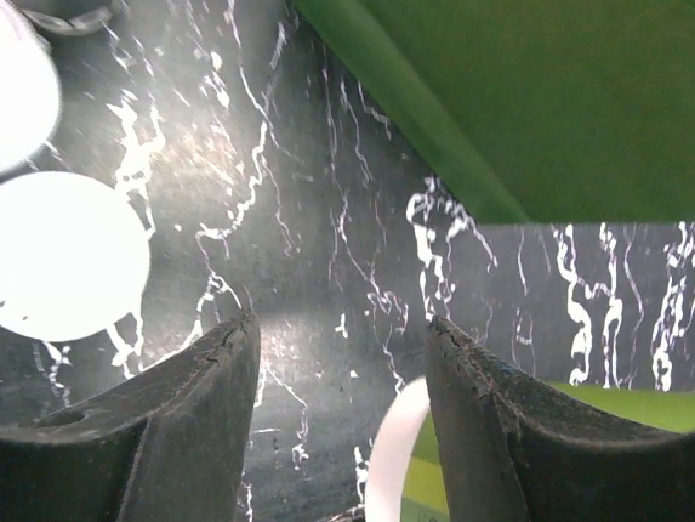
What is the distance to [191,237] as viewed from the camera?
31.2cm

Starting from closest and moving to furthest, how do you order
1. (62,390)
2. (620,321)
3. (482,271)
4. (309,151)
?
(62,390) → (309,151) → (482,271) → (620,321)

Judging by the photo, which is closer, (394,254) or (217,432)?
(217,432)

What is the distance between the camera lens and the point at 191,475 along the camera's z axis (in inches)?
3.36

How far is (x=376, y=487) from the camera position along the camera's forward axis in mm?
155

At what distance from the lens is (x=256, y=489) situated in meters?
0.34

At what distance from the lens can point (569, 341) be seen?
17.41 inches

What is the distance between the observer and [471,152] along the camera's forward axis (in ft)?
1.05

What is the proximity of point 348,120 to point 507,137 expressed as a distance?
110 millimetres

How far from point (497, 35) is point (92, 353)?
26.6cm

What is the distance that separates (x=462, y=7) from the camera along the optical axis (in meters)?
0.23

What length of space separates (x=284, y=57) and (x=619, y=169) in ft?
0.67

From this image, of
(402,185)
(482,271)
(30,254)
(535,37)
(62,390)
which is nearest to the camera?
(535,37)

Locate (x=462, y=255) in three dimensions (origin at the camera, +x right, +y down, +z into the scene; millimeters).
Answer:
(86, -4, 392)

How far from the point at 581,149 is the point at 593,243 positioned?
8.63 inches

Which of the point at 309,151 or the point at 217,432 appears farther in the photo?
the point at 309,151

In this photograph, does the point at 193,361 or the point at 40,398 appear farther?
the point at 40,398

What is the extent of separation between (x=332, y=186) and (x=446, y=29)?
0.13 m

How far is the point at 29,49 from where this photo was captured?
0.797ft

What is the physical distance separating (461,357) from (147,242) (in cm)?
24.1

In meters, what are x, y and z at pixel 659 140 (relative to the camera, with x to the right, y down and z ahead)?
(0.130, -0.050, 0.217)

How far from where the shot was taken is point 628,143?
0.23m

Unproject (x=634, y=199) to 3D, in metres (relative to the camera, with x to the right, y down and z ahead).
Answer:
(0.142, -0.030, 0.256)
